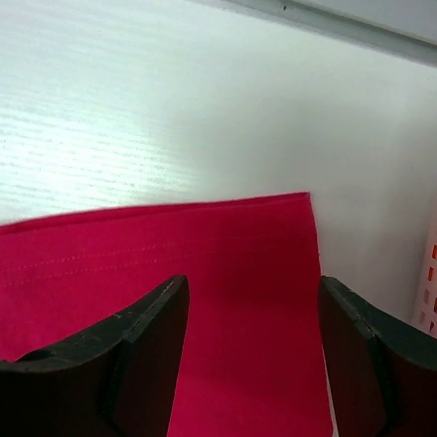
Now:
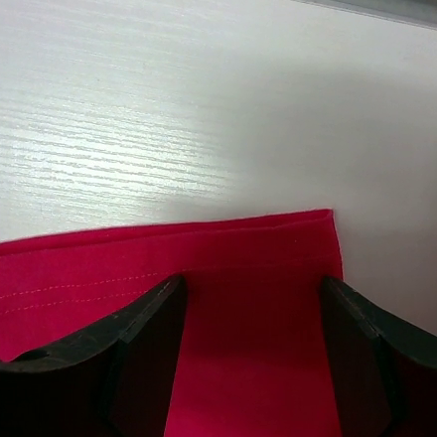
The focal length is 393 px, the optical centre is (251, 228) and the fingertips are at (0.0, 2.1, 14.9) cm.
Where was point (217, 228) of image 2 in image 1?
[215, 206]
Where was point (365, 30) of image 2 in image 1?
[340, 53]
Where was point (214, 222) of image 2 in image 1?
[212, 202]
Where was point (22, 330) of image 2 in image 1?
[47, 295]
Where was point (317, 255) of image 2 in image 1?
[297, 230]
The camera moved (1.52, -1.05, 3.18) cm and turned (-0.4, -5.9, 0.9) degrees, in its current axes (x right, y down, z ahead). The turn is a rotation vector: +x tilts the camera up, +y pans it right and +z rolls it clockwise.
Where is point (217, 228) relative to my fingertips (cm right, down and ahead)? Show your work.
In image 1: (215, 206)
Lens distortion: small
With the camera's turn undone = (215, 206) rotated by (0.4, 5.9, -0.9) degrees = (255, 204)
Parallax in x = 255 − 217 = 38 px
Pixels from centre = 255 − 251 = 4 px
Depth = (focal length × move right − pixels from centre × move ahead) / parallax = (393 × 1.52 − 4 × 3.18) / 38 = (597.36 − 12.72) / 38 = 584.64 / 38 = 15.4 cm
Right of the camera = (x − centre x) × depth / focal length = (217 − 251) × 15.4 / 393 = -1.3 cm
Down from the camera = (y − centre y) × depth / focal length = (228 − 228) × 15.4 / 393 = 0.0 cm
Offset = (right, down, depth) − fingertips = (-1.3, 0.0, 15.4) − (0.0, 2.1, 14.9) = (-1.3, -2.1, 0.5) cm
If I closed now, would that point be between the fingertips? no
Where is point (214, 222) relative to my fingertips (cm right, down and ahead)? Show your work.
In image 1: (212, 202)
Lens distortion: small
With the camera's turn undone = (212, 202) rotated by (0.4, 5.9, -0.9) degrees = (252, 200)
Parallax in x = 252 − 214 = 38 px
Pixels from centre = 252 − 251 = 1 px
Depth = (focal length × move right − pixels from centre × move ahead) / parallax = (393 × 1.52 − 1 × 3.18) / 38 = (597.36 − 3.18) / 38 = 594.18 / 38 = 15.6 cm
Right of the camera = (x − centre x) × depth / focal length = (214 − 251) × 15.6 / 393 = -1.5 cm
Down from the camera = (y − centre y) × depth / focal length = (222 − 228) × 15.6 / 393 = -0.2 cm
Offset = (right, down, depth) − fingertips = (-1.5, -0.2, 15.6) − (0.0, 2.1, 14.9) = (-1.5, -2.3, 0.7) cm
If I closed now, would that point be between the fingertips? no
